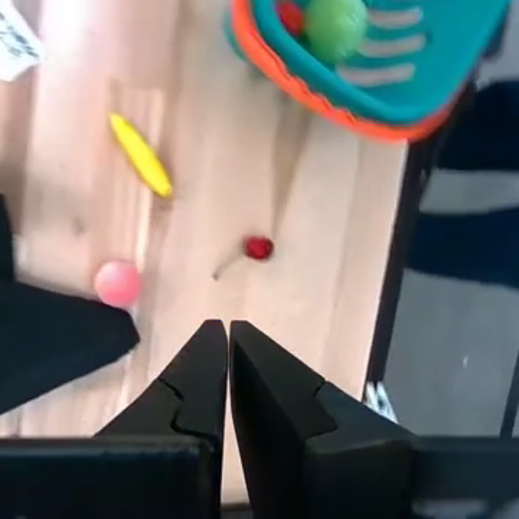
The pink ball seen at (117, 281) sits 13.1 in from the camera.
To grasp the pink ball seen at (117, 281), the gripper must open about 1.3 in.
